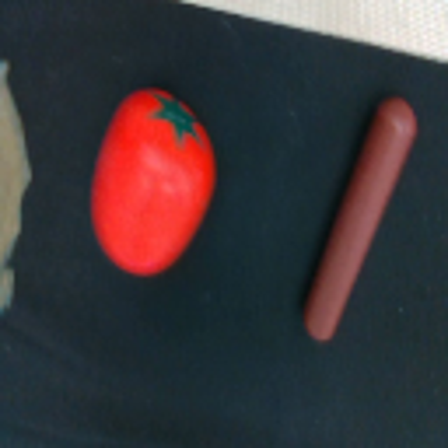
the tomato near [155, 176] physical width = 5.2 cm.
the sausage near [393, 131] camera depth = 20.1 cm.
